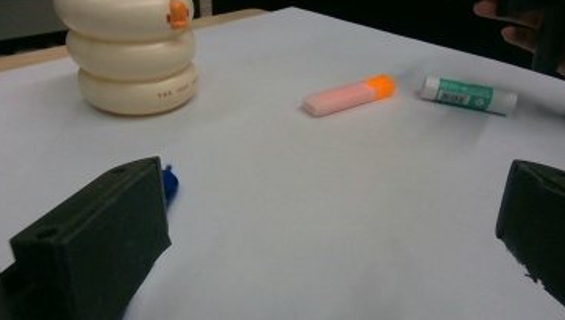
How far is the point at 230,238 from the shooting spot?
20.0cm

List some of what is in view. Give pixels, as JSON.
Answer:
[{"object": "pen", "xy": [170, 183]}]

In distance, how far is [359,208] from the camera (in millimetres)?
228

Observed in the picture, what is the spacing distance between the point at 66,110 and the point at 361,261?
0.277 metres

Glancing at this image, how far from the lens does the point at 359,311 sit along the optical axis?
168 millimetres

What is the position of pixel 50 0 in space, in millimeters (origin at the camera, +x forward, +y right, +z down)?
(1525, -1014, -699)

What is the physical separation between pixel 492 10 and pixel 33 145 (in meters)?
0.431

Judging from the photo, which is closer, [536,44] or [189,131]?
[189,131]

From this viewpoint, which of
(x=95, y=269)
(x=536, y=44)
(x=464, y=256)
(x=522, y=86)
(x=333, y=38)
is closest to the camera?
(x=95, y=269)

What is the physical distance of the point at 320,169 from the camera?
260 millimetres

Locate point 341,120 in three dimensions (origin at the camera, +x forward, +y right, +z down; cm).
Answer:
(32.5, 5.7, -3.8)

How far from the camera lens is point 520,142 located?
0.318m

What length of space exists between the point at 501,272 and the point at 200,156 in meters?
0.215

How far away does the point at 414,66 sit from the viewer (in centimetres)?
46.4

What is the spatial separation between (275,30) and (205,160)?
35.6 centimetres

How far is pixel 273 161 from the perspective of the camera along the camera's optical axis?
26.5 centimetres

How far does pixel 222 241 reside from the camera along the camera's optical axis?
19.9 cm

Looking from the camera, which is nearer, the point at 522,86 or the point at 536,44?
the point at 536,44
